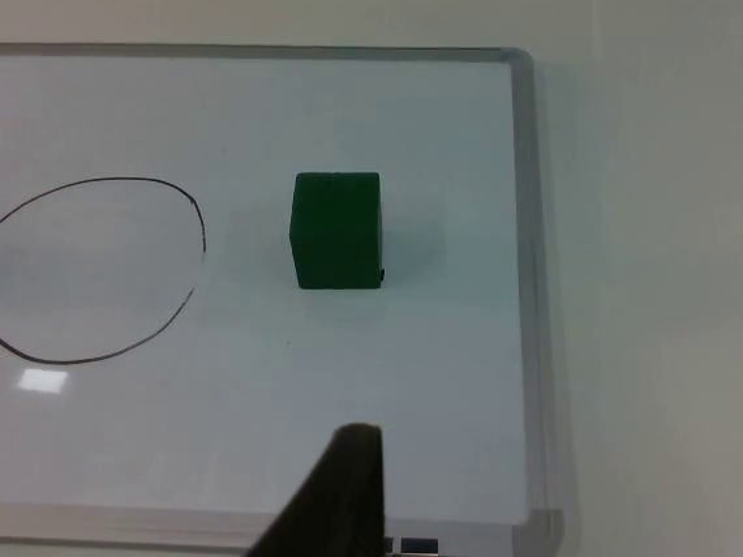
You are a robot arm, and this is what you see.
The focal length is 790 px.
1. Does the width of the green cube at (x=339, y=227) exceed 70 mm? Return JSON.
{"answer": false}
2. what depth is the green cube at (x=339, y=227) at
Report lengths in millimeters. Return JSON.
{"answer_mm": 431}
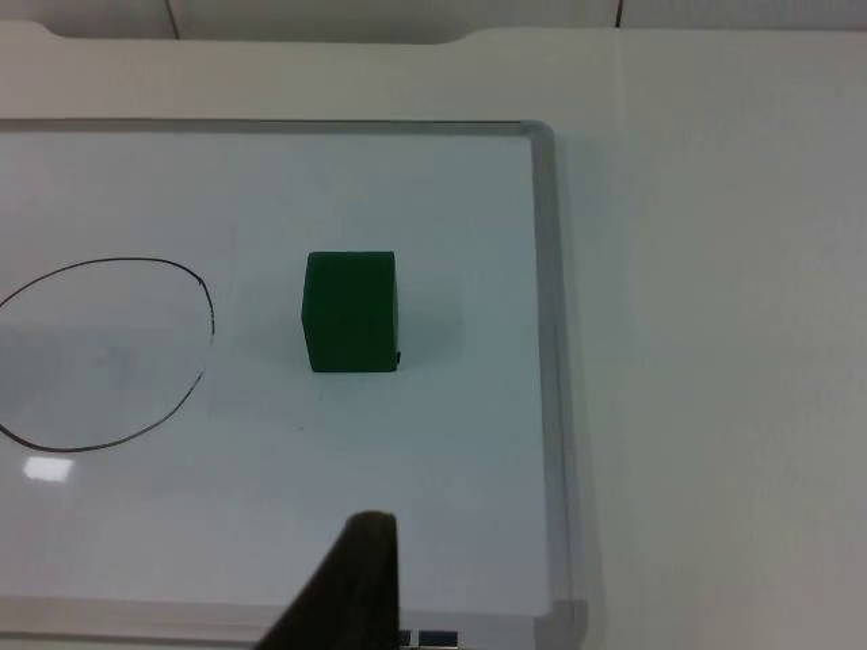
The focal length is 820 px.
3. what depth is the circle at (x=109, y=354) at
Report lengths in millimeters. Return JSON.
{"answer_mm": 485}
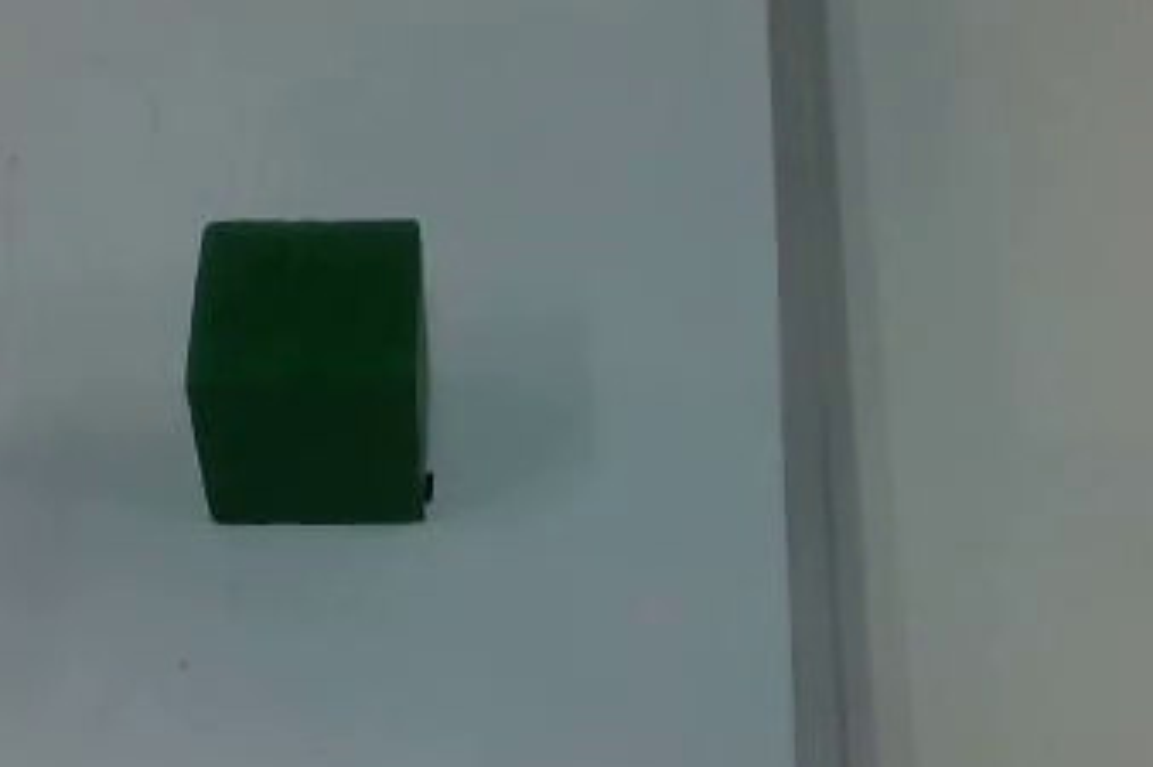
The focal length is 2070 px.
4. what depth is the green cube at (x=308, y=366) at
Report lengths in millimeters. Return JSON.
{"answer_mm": 431}
